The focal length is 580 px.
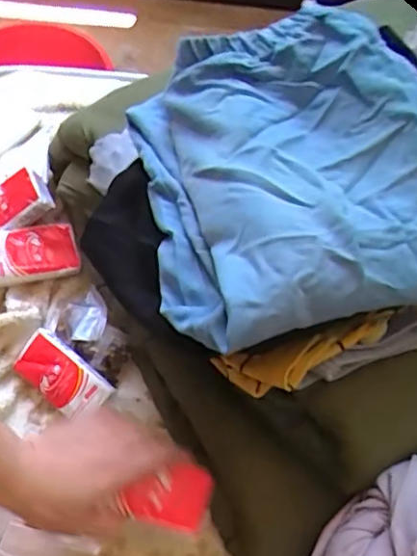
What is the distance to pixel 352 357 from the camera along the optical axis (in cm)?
44.6

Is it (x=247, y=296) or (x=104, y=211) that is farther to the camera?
(x=104, y=211)

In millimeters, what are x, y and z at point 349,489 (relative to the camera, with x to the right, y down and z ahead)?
(115, 172, 469)

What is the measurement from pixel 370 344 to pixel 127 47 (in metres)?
1.04

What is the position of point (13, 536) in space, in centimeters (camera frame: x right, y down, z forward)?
(-17.8, 23.5, 49.9)

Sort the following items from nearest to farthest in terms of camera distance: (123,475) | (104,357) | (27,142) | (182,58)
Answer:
(123,475), (182,58), (104,357), (27,142)

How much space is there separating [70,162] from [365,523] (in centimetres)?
45.1

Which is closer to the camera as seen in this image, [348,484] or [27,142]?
[348,484]

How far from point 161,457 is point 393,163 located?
287 millimetres

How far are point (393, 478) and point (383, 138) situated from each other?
0.845 ft

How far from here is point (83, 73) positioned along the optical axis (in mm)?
809

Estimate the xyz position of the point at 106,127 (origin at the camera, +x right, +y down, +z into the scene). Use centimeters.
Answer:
(-9.5, -13.7, 55.2)

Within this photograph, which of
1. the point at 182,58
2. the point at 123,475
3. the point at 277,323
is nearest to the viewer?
the point at 277,323

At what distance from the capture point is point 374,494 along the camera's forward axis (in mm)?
453

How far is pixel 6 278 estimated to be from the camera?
2.010ft

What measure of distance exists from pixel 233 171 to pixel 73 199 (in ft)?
0.77

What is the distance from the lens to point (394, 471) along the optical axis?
45.7 cm

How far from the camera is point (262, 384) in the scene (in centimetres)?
43.6

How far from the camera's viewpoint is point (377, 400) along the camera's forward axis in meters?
0.46

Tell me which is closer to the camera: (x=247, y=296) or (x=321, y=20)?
(x=247, y=296)

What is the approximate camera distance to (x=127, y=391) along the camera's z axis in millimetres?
597

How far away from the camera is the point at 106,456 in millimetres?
439

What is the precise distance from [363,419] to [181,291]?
178 millimetres
